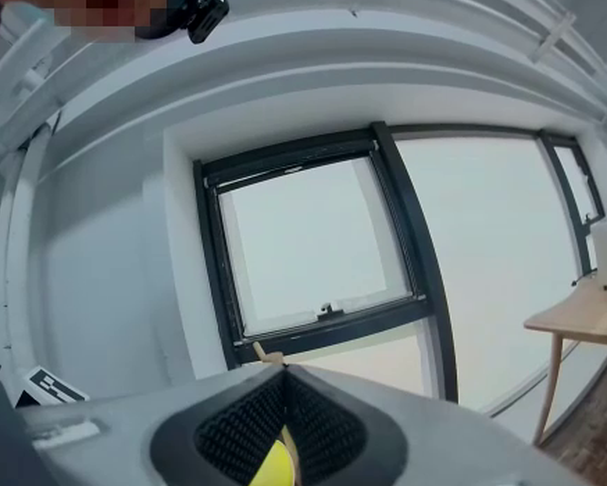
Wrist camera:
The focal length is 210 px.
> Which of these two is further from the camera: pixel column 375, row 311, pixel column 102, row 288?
Between pixel column 375, row 311 and pixel column 102, row 288, the more distant from the lens is pixel column 375, row 311.
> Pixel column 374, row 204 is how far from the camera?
Looking through the camera, pixel column 374, row 204 is about 100.5 cm away.
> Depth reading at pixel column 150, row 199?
Pixel column 150, row 199 is at a depth of 59.9 cm.
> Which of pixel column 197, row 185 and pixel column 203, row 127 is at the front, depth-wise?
Out of pixel column 197, row 185 and pixel column 203, row 127, closest to the camera is pixel column 203, row 127.
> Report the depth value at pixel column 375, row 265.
The scene depth at pixel column 375, row 265 is 95.4 cm.
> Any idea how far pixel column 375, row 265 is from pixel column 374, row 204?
From pixel column 375, row 265 to pixel column 374, row 204 it is 29.8 cm.
